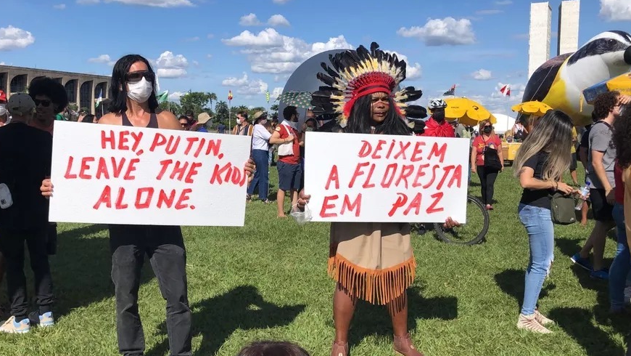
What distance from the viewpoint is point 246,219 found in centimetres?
916

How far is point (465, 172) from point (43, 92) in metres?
3.36

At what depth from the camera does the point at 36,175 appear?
396 cm

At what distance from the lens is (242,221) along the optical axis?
331 cm

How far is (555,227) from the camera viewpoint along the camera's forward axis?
8499 millimetres

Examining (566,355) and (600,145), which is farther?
(600,145)

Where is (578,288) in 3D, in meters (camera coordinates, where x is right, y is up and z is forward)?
(2.71, -1.14, 5.43)

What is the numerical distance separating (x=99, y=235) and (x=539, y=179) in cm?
619

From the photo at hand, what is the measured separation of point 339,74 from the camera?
344 cm

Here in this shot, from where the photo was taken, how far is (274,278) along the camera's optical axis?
5596 mm

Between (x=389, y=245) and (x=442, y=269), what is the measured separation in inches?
112

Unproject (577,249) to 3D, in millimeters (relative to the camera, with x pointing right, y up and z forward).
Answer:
(3515, -960, 7055)

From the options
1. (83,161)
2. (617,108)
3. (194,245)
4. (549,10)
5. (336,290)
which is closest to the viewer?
(83,161)

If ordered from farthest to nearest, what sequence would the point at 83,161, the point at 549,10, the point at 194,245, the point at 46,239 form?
the point at 549,10
the point at 194,245
the point at 46,239
the point at 83,161

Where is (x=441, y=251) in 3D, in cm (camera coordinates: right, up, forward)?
(167, -98, 695)

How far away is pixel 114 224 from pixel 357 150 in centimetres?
154

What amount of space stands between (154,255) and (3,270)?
2.04 m

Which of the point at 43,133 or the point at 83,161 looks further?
the point at 43,133

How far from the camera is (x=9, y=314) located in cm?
446

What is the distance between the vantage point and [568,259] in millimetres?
6551

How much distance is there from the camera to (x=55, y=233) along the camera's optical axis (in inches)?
197

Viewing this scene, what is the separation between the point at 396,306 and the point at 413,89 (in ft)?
4.95

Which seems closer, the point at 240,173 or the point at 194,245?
the point at 240,173
